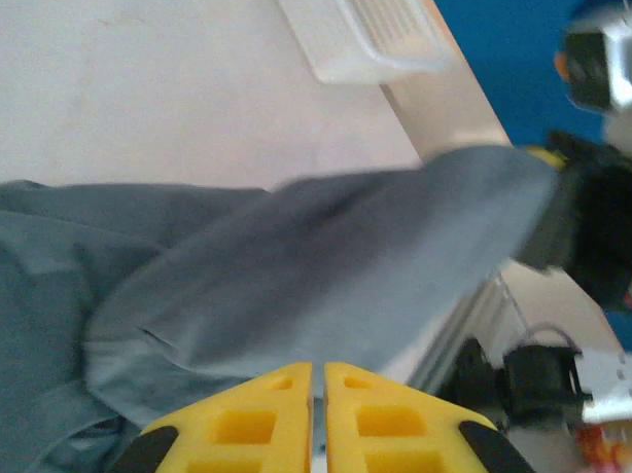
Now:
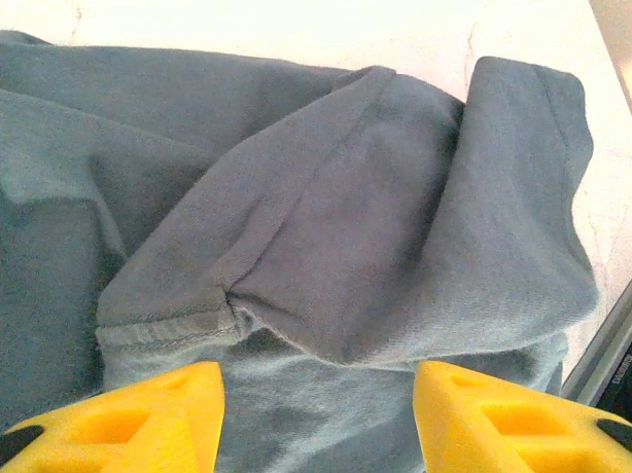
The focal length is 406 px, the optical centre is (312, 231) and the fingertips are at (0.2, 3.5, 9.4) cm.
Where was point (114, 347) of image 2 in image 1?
[93, 352]
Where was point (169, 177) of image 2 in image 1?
[124, 255]
